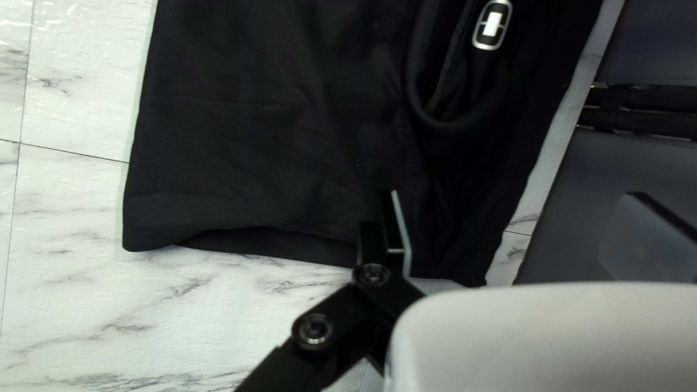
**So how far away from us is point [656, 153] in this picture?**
approximately 36.7 cm

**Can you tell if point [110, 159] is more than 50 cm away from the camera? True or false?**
false

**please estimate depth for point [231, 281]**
approximately 32.1 cm

